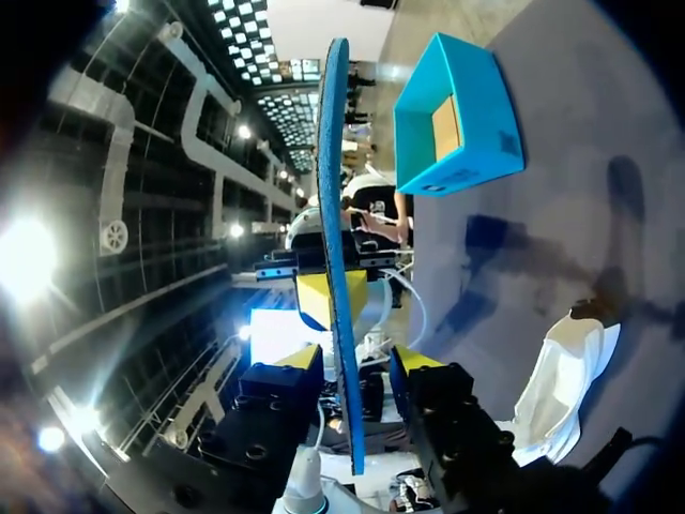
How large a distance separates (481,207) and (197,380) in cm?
705.9

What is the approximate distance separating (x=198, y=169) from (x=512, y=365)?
682.3cm

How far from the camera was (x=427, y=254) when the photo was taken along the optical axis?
75.7cm

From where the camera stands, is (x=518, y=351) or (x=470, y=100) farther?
(x=518, y=351)

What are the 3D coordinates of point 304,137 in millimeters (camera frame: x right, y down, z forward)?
(-1936, -4580, 7147)

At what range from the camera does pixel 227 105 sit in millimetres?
4815

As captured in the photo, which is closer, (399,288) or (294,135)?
(399,288)

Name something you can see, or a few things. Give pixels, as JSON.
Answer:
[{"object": "shoe", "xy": [567, 375]}]

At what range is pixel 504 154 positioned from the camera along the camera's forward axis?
0.923 ft

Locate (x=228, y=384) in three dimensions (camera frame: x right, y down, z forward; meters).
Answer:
(-4.097, 3.858, 5.531)

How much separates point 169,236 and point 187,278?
4.099ft

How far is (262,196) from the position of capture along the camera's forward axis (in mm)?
7223

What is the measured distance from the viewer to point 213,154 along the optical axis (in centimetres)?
493.2

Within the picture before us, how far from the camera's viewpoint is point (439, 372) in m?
0.085

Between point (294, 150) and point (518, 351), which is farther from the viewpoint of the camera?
point (294, 150)

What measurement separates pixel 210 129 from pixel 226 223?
2983mm

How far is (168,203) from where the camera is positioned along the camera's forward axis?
149.95 inches

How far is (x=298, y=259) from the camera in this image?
0.680 feet
